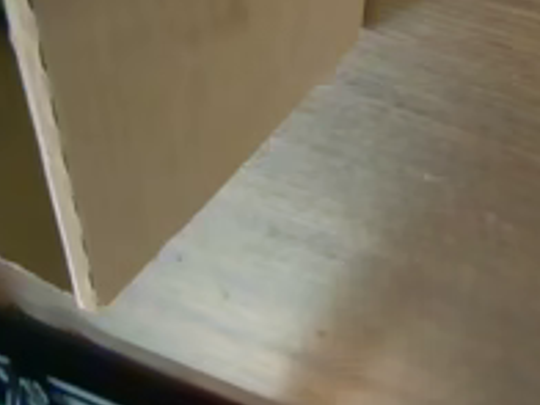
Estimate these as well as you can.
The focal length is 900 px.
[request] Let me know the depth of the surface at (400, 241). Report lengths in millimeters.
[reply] 278 mm
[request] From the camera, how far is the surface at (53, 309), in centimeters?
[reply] 45.9 cm
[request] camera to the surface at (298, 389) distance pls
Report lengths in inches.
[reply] 15.1 in
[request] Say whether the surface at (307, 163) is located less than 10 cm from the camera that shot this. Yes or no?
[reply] No
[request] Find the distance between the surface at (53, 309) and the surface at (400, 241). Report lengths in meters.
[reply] 0.231 m
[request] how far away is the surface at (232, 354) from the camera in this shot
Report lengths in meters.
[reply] 0.391 m
